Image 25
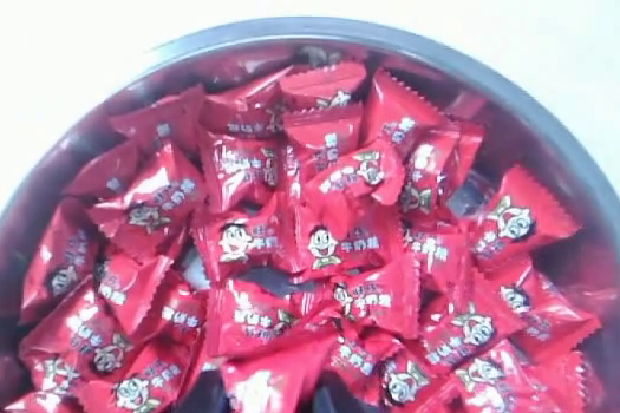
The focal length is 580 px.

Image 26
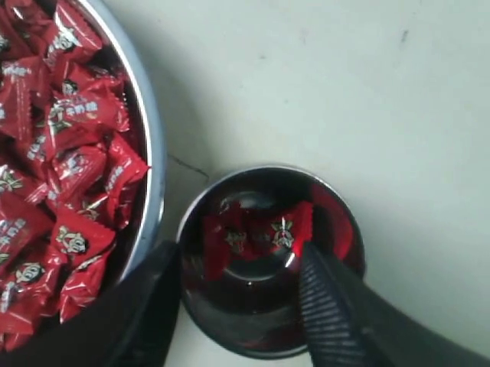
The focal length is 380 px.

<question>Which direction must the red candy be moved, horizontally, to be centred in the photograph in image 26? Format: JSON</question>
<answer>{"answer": "right"}</answer>
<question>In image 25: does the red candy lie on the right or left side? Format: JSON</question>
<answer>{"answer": "left"}</answer>
